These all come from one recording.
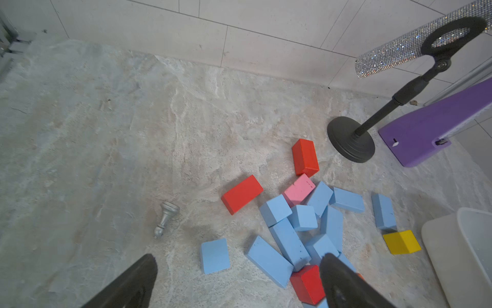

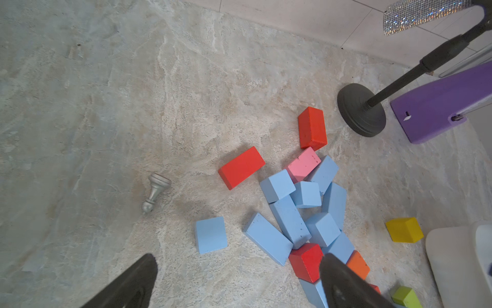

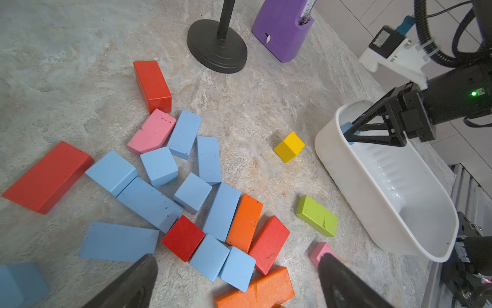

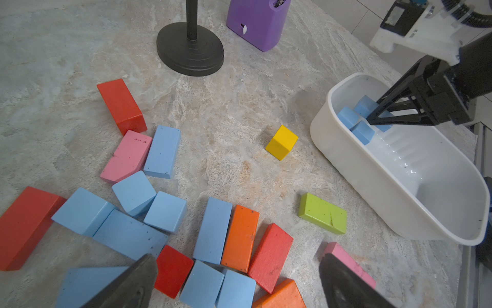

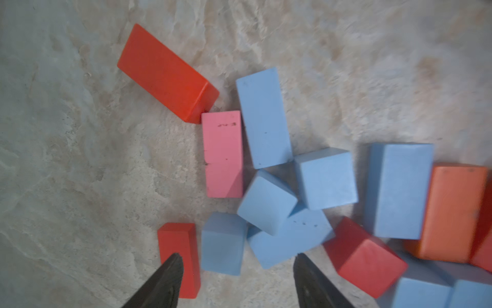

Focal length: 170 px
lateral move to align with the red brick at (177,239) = Left 5.0 centimetres
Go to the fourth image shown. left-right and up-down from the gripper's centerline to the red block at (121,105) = Left 13.2 centimetres, up 5.3 centimetres
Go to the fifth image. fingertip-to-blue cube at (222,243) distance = 2.5 centimetres
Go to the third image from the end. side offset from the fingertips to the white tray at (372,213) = Right 19.6 centimetres
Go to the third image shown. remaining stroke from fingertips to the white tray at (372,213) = 12.9 centimetres
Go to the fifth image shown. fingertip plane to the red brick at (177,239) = 3.5 centimetres
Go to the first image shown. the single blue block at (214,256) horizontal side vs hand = Left
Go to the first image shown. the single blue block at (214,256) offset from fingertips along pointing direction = 6.1 centimetres
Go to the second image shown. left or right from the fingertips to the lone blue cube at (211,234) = Left
